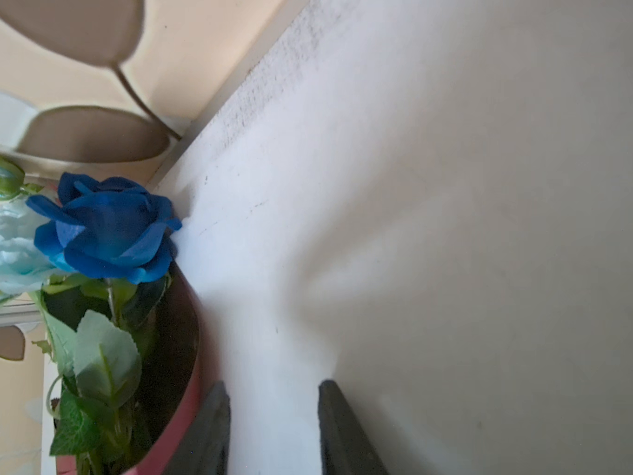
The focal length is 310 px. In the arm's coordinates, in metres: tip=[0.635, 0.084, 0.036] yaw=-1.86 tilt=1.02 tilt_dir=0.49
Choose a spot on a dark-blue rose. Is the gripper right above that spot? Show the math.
Dark-blue rose: pixel (106, 230)
Spot straight below the gripper: (307, 386)
Offset right in the picture: about -0.099 m
Offset up in the picture: about 0.057 m
Picture right, in the arm's axes = (cos(yaw), sin(yaw)) = (cos(-1.86), sin(-1.86)) = (-0.285, -0.958)
Picture up, in the arm's axes = (-sin(yaw), cos(yaw)) = (0.958, -0.285)
Move = offset right * picture right + offset up * picture up = -0.099 * (-0.285, -0.958) + 0.057 * (0.958, -0.285) = (0.083, 0.079) m
New position = tip + move = (0.635, 0.084) + (0.083, 0.079) = (0.718, 0.163) m
Length of the move = sqrt(0.083^2 + 0.079^2) = 0.115 m
Lined up (within 0.02 m)? 0.115 >= 0.02, so no
